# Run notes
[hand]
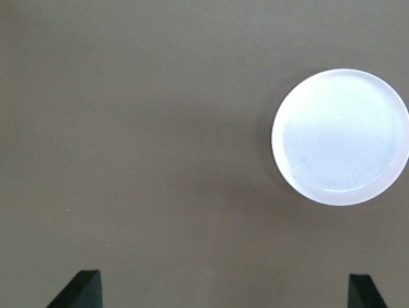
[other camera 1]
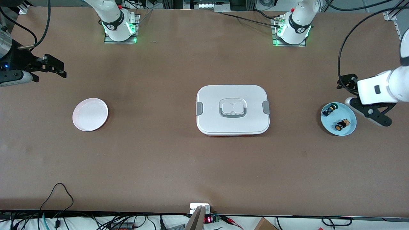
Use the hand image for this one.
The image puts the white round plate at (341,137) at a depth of 55 centimetres.
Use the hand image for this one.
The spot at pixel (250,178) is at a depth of 59 centimetres.
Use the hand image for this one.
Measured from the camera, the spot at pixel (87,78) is 60 centimetres away.
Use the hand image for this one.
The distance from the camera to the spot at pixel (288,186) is 58 centimetres.
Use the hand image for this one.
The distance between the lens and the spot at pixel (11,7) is 60 centimetres.
